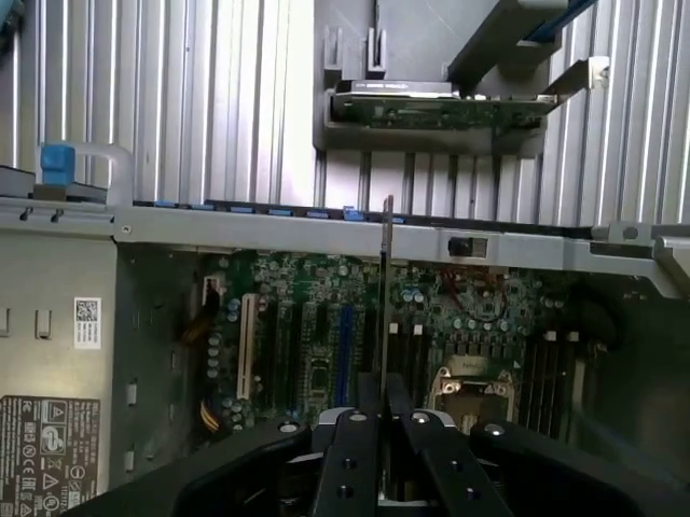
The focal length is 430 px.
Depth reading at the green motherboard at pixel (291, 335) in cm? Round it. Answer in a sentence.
The camera is 36 centimeters from the green motherboard at pixel (291, 335).
